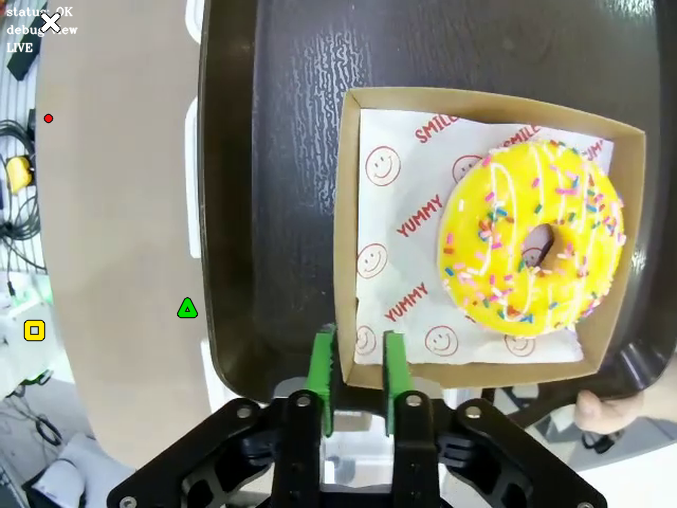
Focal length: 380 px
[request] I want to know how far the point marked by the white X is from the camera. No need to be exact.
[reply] 33 cm
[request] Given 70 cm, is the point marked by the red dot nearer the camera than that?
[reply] yes
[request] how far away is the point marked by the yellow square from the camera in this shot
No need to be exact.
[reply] 54 cm
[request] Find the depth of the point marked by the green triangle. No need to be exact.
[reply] 43 cm
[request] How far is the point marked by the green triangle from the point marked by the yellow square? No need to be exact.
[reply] 40 cm
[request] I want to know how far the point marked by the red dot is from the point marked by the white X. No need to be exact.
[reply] 14 cm
